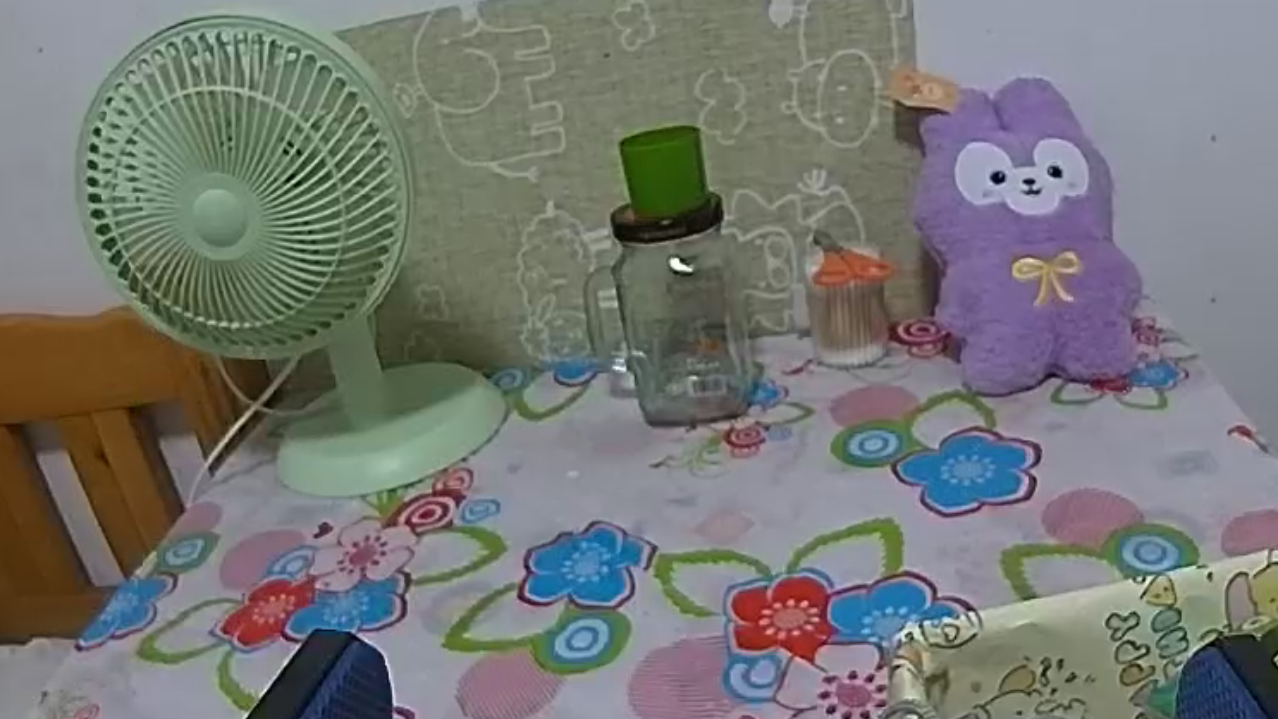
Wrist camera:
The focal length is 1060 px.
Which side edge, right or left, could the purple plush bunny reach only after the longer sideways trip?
left
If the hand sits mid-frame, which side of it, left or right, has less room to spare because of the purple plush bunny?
right
